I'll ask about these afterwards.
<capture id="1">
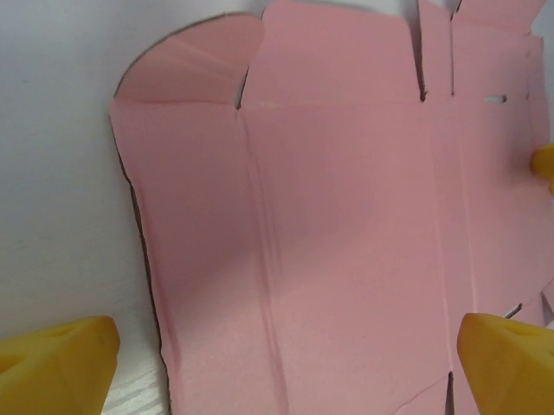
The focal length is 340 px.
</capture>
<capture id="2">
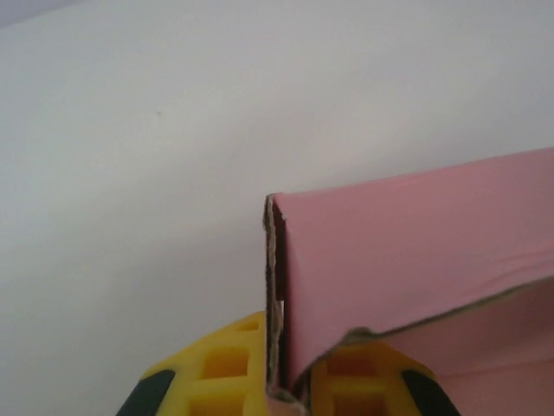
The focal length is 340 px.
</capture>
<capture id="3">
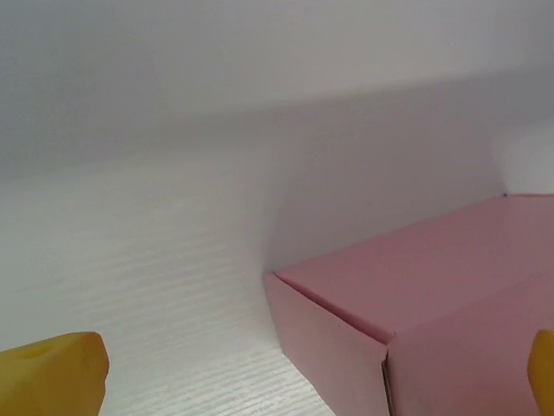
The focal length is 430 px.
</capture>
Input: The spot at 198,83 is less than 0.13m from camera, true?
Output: no
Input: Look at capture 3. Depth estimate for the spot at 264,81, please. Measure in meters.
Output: 0.191m.
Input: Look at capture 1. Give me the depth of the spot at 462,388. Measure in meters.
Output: 0.207m or so.
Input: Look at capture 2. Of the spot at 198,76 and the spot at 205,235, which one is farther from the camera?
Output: The spot at 198,76, I'd say.
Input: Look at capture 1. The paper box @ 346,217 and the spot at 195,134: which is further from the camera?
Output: My answer is the paper box @ 346,217.
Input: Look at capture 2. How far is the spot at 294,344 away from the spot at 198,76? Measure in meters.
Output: That's roughly 0.238m.
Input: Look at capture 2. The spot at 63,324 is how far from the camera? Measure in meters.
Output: Roughly 0.154m.
